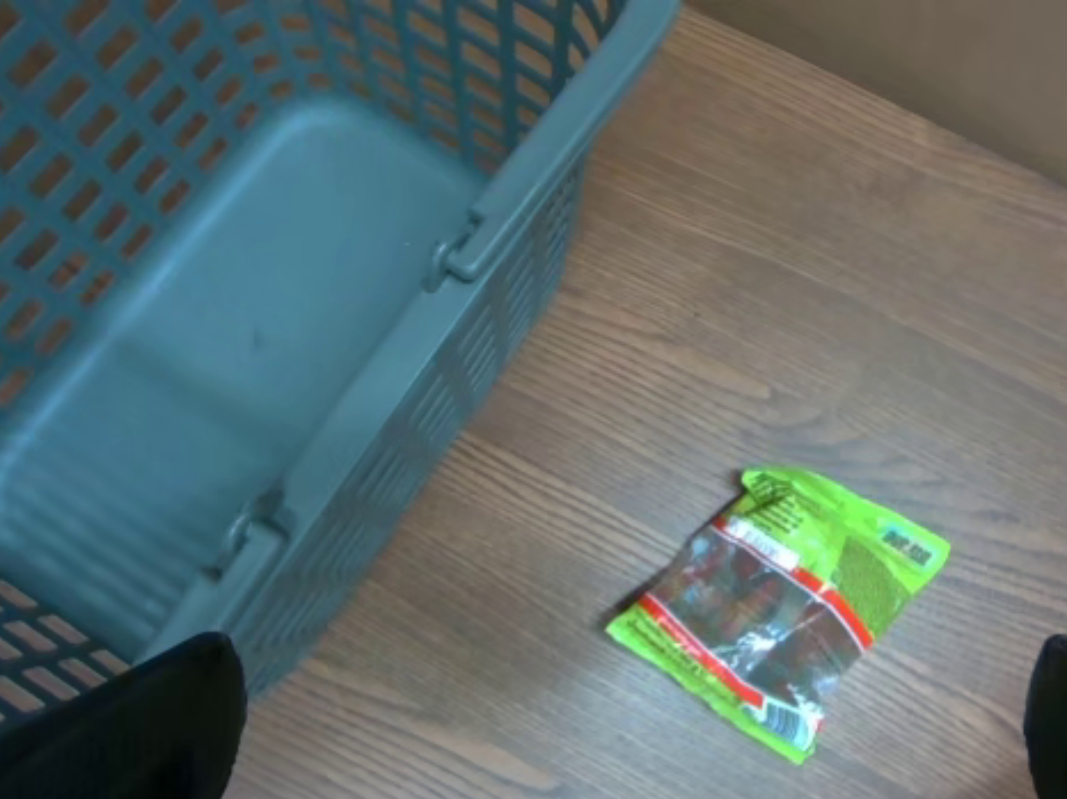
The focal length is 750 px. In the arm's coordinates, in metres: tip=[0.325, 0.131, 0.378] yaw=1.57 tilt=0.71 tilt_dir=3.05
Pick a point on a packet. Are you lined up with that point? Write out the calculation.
Packet: at (795, 575)
Going straight down, the gripper lands at: (571, 620)
Gap right in the picture ≈ 0.132 m
Gap up in the picture ≈ 0.027 m
Picture right, in the arm's axes = (cos(yaw), sin(yaw)) = (cos(1.57), sin(1.57)) = (0.001, 1.000)
Picture up, in the arm's axes = (-sin(yaw), cos(yaw)) = (-1.000, 0.001)
Move = gap right × picture right + gap up × picture up = 0.132 × (0.001, 1.000) + 0.027 × (-1.000, 0.001) = (-0.027, 0.132) m
New position = tip + move = (0.325, 0.131) + (-0.027, 0.132) = (0.298, 0.263) m
Length of the move = √((-0.027)² + 0.132²) = 0.135 m
Lined up (within 0.02 m)? 0.135 ≥ 0.02, so no
